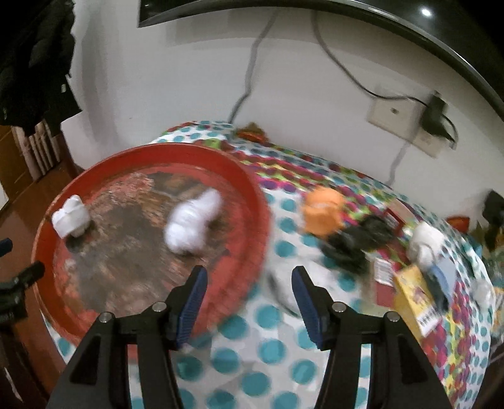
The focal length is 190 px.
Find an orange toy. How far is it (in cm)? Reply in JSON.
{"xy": [324, 215], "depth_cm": 20.2}
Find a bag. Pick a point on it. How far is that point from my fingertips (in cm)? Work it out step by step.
Where the fingertips would meet: at (250, 270), depth ≈ 12.9 cm
Bag: at (192, 226), depth ≈ 19.0 cm
Forward = object depth - fingertip depth = 19.0 - 12.9 = 6.1 cm
Right of the fingertips ≈ -5.8 cm
Down from the fingertips ≈ -2.7 cm
Distance = √(forward² + right² + down²) = √(6.1² + (-5.8)² + (-2.7)²) = 8.8 cm
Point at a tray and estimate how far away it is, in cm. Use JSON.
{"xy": [249, 182], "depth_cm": 24.5}
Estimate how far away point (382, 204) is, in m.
0.293
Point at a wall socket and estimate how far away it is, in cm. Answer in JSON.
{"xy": [400, 115], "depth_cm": 23.2}
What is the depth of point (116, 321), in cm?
6.2
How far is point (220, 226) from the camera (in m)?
0.233
